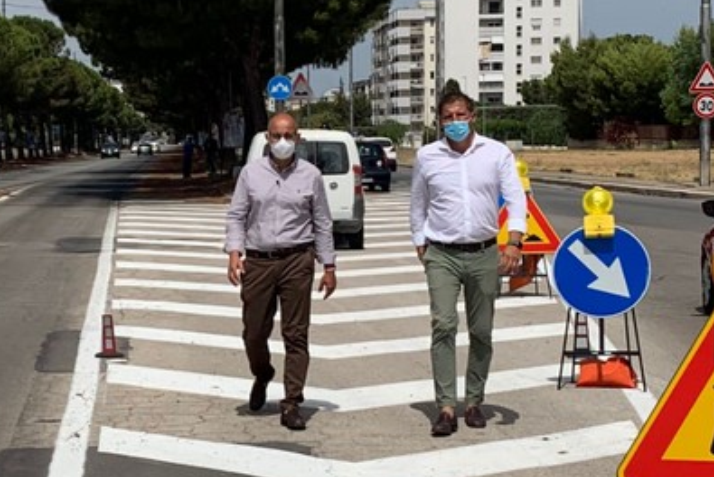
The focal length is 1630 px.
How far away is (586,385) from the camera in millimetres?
10430

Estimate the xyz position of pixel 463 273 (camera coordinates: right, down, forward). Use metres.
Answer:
(0.57, 0.19, 8.73)

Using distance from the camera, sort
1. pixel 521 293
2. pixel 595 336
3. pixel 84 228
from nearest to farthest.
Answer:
pixel 595 336 < pixel 521 293 < pixel 84 228

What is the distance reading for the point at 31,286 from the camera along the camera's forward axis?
17.9m

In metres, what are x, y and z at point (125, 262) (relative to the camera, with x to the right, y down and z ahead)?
(-2.93, 0.31, 20.84)

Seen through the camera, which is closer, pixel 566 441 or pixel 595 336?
pixel 566 441

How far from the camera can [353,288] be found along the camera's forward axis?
17521mm

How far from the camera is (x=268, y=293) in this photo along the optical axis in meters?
9.17

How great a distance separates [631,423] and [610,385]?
1.28 m

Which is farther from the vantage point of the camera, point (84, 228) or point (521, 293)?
point (84, 228)

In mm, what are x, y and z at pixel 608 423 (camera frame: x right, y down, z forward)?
(1415, 1044, 9157)

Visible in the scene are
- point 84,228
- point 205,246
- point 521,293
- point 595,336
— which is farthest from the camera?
point 84,228

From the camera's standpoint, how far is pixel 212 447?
8.58 meters

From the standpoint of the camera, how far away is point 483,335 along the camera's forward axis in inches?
349

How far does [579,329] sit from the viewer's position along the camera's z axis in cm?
1203

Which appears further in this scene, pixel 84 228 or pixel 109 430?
pixel 84 228

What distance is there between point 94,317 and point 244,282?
228 inches

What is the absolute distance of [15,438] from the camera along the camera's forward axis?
29.3 feet

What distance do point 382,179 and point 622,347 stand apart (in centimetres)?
3250

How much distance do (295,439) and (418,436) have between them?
66cm

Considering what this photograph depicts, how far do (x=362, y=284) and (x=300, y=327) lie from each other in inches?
345

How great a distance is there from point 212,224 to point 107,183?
2795 cm

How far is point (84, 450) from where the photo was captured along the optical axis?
851cm
